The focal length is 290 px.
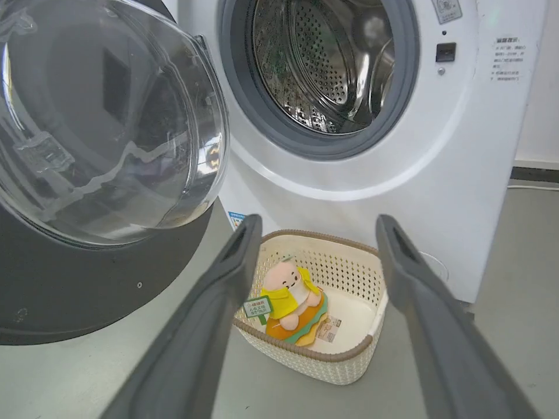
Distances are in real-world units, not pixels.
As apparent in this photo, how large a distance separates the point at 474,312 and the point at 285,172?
480 millimetres

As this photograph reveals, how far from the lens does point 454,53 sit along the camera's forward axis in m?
0.321

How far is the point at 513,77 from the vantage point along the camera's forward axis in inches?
11.28

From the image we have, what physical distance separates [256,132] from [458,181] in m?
0.378

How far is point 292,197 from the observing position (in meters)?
0.604

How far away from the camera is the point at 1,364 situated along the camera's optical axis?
0.740m

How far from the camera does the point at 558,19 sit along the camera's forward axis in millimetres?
559

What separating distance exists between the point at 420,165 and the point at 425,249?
0.170m

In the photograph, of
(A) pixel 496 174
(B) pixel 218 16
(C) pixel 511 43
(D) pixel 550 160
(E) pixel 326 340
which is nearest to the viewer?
(C) pixel 511 43

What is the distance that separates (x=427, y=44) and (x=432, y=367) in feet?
1.297

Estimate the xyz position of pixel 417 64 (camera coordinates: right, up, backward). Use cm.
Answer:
(18.2, 19.3, -35.5)

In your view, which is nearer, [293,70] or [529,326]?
[529,326]

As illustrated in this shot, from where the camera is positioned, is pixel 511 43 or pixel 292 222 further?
pixel 292 222

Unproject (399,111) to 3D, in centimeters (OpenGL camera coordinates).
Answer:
(17.5, 14.4, -39.8)

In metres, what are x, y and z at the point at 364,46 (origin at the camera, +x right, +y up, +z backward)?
(0.216, 0.419, -0.700)

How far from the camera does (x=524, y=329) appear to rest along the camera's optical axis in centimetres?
48.1

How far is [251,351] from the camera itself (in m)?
0.595

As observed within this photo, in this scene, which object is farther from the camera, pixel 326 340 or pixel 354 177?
pixel 326 340

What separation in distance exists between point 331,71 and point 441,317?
806 millimetres

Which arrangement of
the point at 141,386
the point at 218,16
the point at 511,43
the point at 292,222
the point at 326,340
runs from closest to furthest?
the point at 141,386
the point at 511,43
the point at 218,16
the point at 326,340
the point at 292,222

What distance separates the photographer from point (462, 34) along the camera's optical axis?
305mm

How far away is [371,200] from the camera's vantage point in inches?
19.57

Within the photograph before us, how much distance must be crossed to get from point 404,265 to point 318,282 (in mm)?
607
